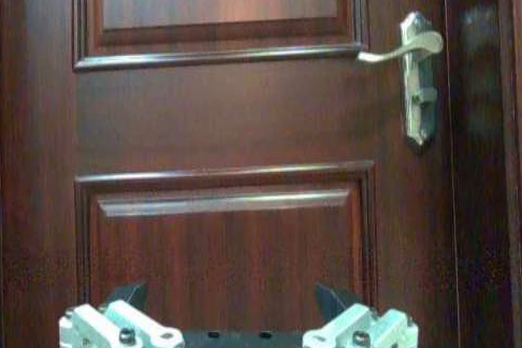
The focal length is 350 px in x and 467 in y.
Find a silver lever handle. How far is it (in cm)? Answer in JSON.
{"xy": [428, 42], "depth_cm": 47.7}
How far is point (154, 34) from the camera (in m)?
0.529
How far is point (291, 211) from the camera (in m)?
0.527
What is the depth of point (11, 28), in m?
0.526
